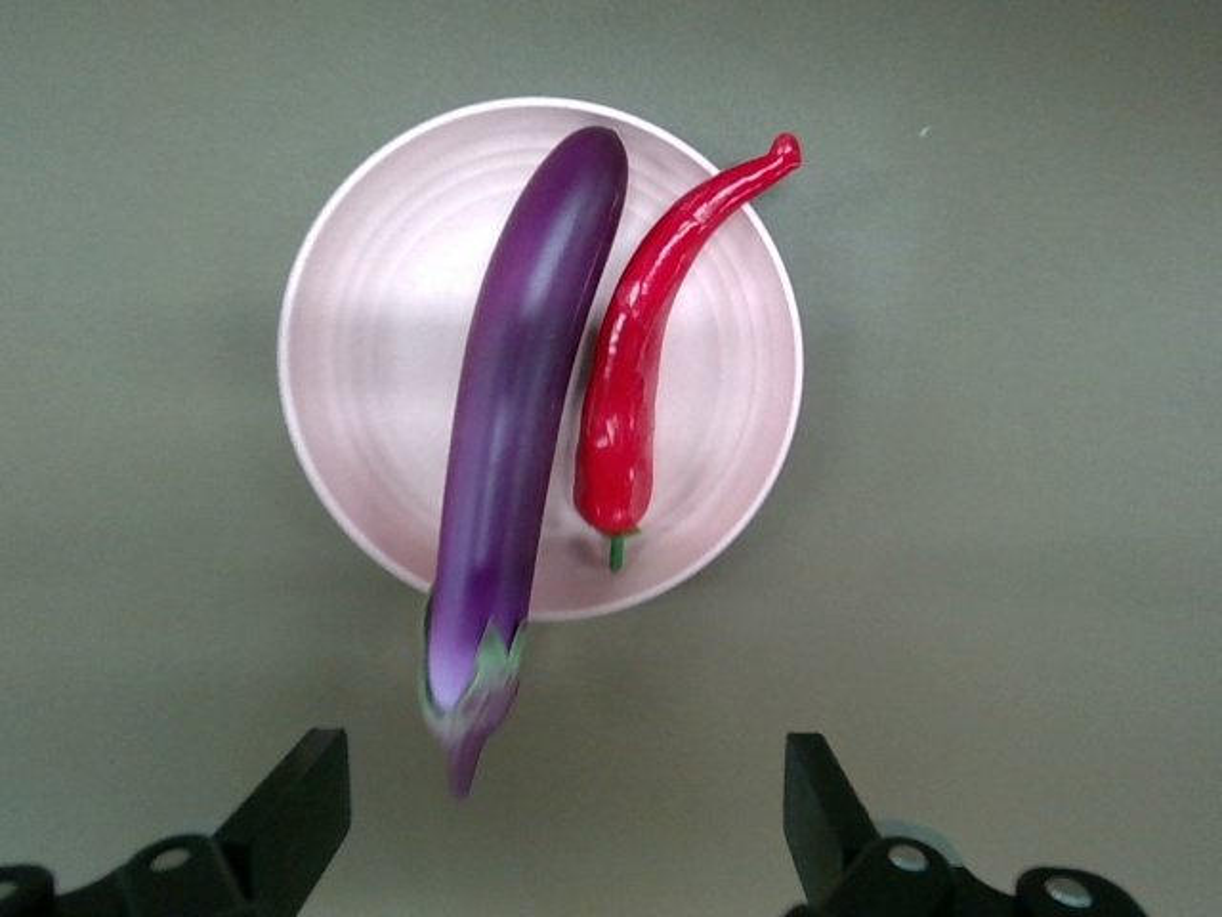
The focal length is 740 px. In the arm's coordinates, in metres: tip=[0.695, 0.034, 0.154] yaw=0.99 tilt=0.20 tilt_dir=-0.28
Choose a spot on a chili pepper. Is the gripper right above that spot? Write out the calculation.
Chili pepper: at (613, 488)
Going straight down, the gripper lands at: (570, 513)
Offset right in the picture ≈ 0.018 m
Offset up in the picture ≈ 0.017 m
Picture right, in the arm's axes = (cos(yaw), sin(yaw)) = (cos(0.99), sin(0.99)) = (0.549, 0.836)
Picture up, in the arm's axes = (-sin(yaw), cos(yaw)) = (-0.836, 0.549)
Move = offset right × picture right + offset up × picture up = 0.018 × (0.549, 0.836) + 0.017 × (-0.836, 0.549) = (-0.004, 0.024) m
Goal = tip + move = (0.695, 0.034) + (-0.004, 0.024) = (0.691, 0.058) m
Length of the move = √((-0.004)² + 0.024²) = 0.024 m
Lined up (within 0.02 m)? 0.024 ≥ 0.02, so no
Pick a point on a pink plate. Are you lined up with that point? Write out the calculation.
Pink plate: at (392, 258)
Going straight down, the gripper lands at: (570, 513)
Offset right in the picture ≈ -0.064 m
Offset up in the picture ≈ 0.105 m
Picture right, in the arm's axes = (cos(yaw), sin(yaw)) = (cos(0.99), sin(0.99)) = (0.549, 0.836)
Picture up, in the arm's axes = (-sin(yaw), cos(yaw)) = (-0.836, 0.549)
Move = offset right × picture right + offset up × picture up = -0.064 × (0.549, 0.836) + 0.105 × (-0.836, 0.549) = (-0.123, 0.004) m
Goal = tip + move = (0.695, 0.034) + (-0.123, 0.004) = (0.572, 0.038) m
Length of the move = √((-0.123)² + 0.004²) = 0.123 m
Lined up (within 0.02 m)? 0.123 ≥ 0.02, so no
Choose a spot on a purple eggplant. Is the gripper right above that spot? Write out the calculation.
Purple eggplant: at (554, 247)
Going straight down, the gripper lands at: (570, 513)
Offset right in the picture ≈ -0.001 m
Offset up in the picture ≈ 0.108 m
Picture right, in the arm's axes = (cos(yaw), sin(yaw)) = (cos(0.99), sin(0.99)) = (0.549, 0.836)
Picture up, in the arm's axes = (-sin(yaw), cos(yaw)) = (-0.836, 0.549)
Move = offset right × picture right + offset up × picture up = -0.001 × (0.549, 0.836) + 0.108 × (-0.836, 0.549) = (-0.091, 0.058) m
Goal = tip + move = (0.695, 0.034) + (-0.091, 0.058) = (0.604, 0.092) m
Length of the move = √((-0.091)² + 0.058²) = 0.108 m
Lined up (within 0.02 m)? 0.108 ≥ 0.02, so no
